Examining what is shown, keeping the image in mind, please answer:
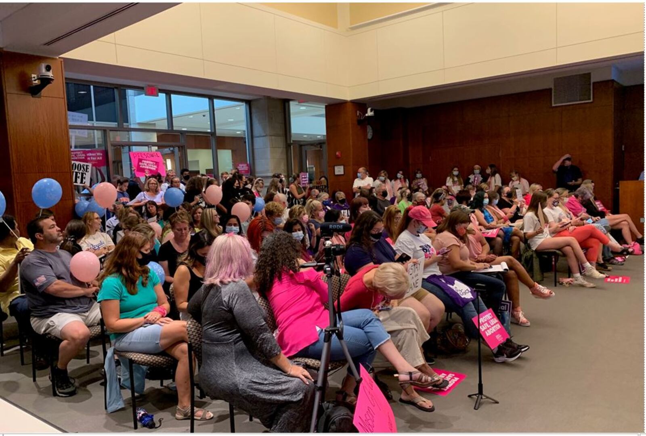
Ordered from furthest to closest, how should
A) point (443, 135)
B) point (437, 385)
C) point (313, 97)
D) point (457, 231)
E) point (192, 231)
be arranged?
point (443, 135), point (313, 97), point (192, 231), point (457, 231), point (437, 385)

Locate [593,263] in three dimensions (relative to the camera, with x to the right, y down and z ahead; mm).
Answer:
(3718, 618, 6465)

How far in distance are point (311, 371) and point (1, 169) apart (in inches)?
200

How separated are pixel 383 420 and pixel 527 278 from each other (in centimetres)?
265

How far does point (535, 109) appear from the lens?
38.5 feet

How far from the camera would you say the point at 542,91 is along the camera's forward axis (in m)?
11.6

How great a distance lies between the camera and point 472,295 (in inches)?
147

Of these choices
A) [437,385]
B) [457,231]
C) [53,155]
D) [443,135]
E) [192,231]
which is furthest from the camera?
[443,135]

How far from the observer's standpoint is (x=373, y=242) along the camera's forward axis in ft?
12.1

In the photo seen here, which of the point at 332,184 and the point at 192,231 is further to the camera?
the point at 332,184

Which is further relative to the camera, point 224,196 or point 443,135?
point 443,135

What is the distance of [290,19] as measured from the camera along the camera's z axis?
32.7ft

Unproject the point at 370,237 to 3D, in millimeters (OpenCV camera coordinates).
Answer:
(368, 155, 3654)

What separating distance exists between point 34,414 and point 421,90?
371 inches

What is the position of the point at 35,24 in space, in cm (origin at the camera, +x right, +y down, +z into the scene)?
(-295, -198, 482)

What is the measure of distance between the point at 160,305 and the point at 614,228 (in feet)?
25.3

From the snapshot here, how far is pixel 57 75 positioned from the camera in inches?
234

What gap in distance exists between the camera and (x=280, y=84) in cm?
976

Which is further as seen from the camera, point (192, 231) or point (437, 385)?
point (192, 231)

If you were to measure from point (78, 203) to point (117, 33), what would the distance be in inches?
110

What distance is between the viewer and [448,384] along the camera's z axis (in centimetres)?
337

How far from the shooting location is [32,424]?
2.72 metres

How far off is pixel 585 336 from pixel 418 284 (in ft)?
6.20
